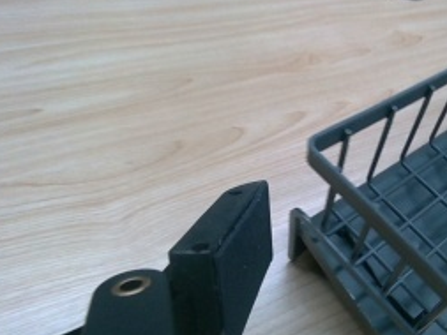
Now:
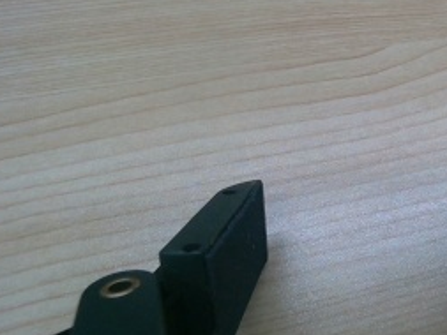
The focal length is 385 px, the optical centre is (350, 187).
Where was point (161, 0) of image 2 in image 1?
out of view
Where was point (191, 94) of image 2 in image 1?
out of view
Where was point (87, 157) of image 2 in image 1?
out of view
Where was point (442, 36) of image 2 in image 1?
hidden
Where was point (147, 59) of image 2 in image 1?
out of view
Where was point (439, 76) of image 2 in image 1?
hidden
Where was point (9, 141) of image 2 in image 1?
out of view
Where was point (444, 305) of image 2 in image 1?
out of view
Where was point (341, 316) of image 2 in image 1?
out of view
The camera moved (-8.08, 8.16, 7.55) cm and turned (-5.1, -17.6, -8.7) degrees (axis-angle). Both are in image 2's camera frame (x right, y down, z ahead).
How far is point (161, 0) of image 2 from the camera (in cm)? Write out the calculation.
Match in image 1: out of view, so can't triangulate
Estimated depth ≈ 16.2 cm
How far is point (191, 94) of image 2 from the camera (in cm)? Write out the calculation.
Match in image 1: out of view, so can't triangulate
Estimated depth ≈ 13.7 cm
